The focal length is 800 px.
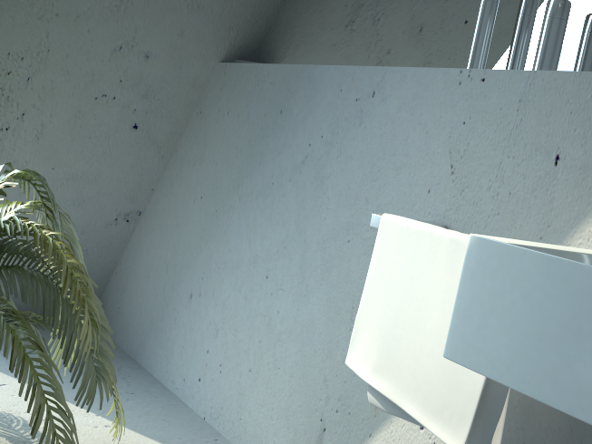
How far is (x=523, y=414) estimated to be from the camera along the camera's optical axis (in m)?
1.63

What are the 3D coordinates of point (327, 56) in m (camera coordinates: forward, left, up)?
(2.57, -0.10, 0.52)

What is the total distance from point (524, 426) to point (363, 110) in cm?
96

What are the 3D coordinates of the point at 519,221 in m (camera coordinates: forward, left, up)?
(1.70, -0.47, 0.00)

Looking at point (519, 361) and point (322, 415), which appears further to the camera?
point (322, 415)

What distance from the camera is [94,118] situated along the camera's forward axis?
9.65ft

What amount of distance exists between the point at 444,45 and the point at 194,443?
4.67 ft

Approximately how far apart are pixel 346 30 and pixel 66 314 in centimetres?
123

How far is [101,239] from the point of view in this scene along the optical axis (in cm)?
342

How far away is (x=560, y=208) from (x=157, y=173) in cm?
197

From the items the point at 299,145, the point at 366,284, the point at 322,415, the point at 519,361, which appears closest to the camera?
the point at 519,361

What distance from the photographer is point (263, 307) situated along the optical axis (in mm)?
2513

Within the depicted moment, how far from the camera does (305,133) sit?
2418 mm

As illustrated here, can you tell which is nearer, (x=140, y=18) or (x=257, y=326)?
(x=257, y=326)

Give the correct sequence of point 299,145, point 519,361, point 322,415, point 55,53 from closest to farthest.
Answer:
1. point 519,361
2. point 322,415
3. point 299,145
4. point 55,53

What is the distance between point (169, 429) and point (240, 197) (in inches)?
31.7

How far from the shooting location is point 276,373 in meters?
2.41

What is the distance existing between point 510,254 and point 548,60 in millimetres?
703

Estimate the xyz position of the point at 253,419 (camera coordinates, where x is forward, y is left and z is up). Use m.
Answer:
(2.49, 0.13, -0.62)

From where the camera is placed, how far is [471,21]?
2051mm

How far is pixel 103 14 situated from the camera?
265cm

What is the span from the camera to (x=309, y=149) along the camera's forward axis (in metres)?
2.39

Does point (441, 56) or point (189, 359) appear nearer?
point (441, 56)
